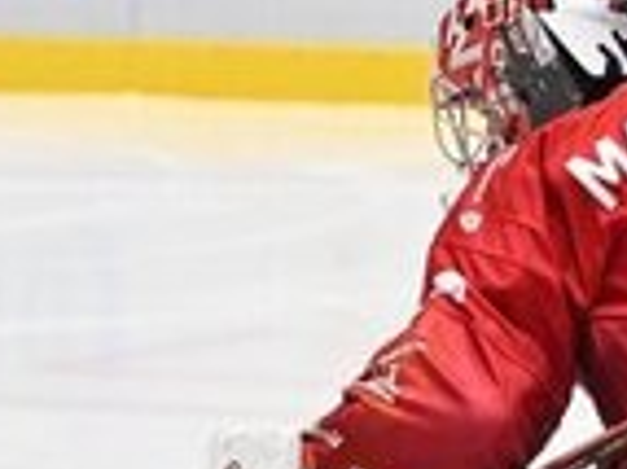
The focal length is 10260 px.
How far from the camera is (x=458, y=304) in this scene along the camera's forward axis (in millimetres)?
7485

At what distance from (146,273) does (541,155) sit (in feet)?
29.1

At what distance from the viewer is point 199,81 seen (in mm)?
21223

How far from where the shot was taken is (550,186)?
7.64 meters

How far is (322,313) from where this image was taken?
15.8m

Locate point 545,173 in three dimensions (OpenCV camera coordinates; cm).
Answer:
(17, -5, 766)

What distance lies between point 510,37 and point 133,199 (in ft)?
33.7

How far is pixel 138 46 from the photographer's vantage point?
21283 mm

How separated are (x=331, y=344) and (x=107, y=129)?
5213 millimetres

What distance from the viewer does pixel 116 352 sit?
1493cm

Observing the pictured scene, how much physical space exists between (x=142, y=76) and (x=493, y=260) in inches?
540

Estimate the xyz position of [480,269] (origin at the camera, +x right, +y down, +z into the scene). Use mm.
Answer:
(122, 26, 7544)

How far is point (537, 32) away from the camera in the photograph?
8.02 m

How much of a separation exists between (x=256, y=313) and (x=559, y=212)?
8.09m

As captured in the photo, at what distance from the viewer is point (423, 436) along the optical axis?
7.30 meters

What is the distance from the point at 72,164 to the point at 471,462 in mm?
11853

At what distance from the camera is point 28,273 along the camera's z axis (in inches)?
648

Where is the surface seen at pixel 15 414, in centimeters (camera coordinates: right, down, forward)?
(-40, 24, 1377)
